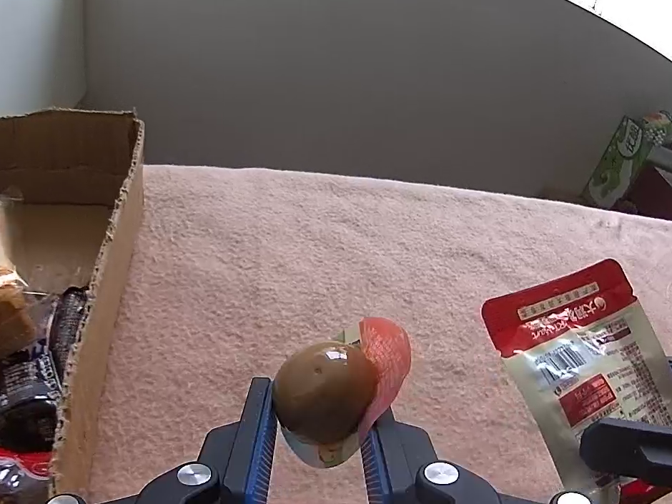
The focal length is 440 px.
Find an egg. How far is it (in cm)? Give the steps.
Location: (323, 390)
Opposite edges: (297, 434), (347, 344)
Size in the image = sqrt((347 - 297)^2 + (434 - 344)^2) = 103 px
Actual size ≈ 2.6 cm
Depth = focal length * actual size / size in the image = 440 * 2.6 / 103 = 11.1 cm
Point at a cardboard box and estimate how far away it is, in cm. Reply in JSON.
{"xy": [76, 164], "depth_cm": 23.8}
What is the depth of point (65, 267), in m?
0.215
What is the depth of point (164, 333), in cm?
20.6
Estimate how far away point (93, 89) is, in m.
0.641
